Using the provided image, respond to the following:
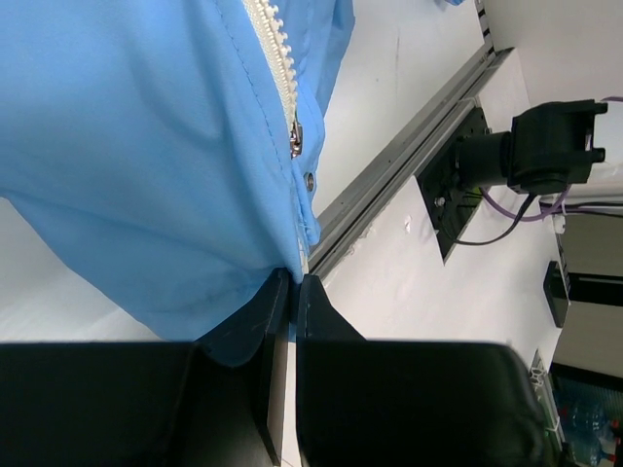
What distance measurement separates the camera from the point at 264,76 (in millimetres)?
102

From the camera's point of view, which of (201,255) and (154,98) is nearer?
(154,98)

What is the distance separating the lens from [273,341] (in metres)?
0.08

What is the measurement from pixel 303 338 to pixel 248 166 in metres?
0.05

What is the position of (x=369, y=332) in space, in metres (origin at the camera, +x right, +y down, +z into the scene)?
(0.056, 0.092, 0.370)

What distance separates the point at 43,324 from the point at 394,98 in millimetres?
362

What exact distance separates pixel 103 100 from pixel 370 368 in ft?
0.37

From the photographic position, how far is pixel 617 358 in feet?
9.80

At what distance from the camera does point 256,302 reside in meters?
0.11

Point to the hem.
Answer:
(304,209)

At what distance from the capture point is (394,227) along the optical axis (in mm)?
393

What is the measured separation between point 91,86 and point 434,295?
422 mm

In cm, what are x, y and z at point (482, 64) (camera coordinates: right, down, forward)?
(25.9, -26.2, 57.5)

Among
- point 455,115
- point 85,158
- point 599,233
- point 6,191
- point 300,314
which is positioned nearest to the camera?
point 300,314

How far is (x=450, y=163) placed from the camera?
18.17 inches

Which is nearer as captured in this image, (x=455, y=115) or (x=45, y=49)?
(x=45, y=49)

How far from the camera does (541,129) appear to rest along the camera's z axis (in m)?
0.38

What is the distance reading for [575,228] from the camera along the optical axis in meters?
3.04
